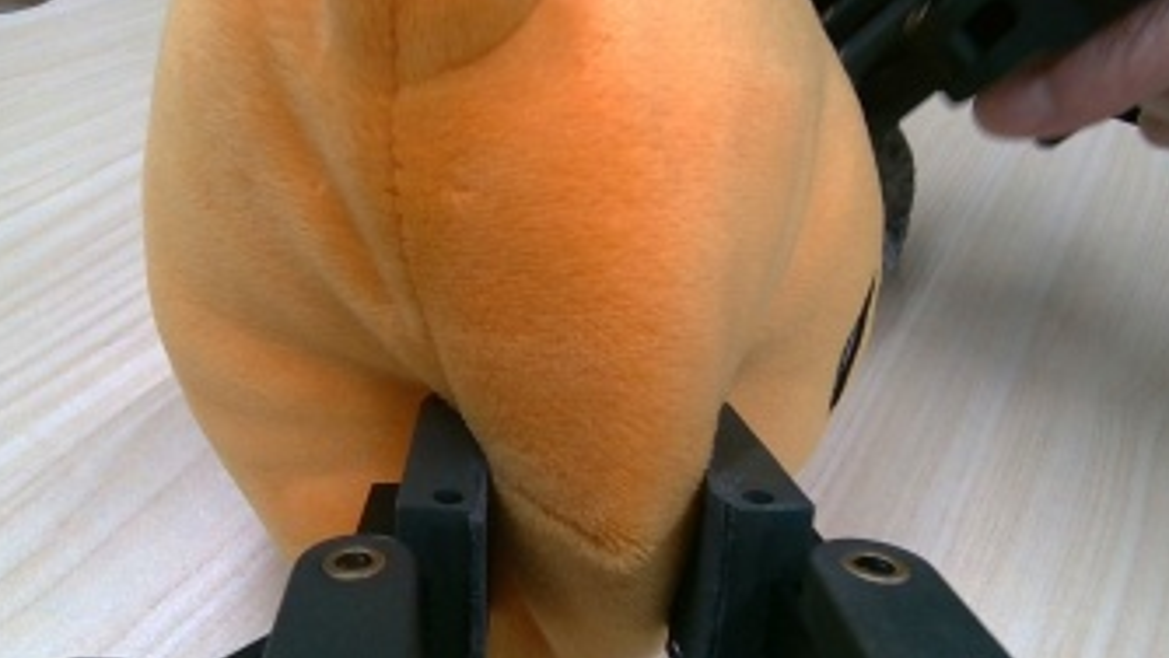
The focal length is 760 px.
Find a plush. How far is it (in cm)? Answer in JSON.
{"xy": [512, 197], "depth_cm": 6.7}
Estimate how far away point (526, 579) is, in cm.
8.8
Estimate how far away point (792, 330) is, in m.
0.10
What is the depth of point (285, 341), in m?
0.09
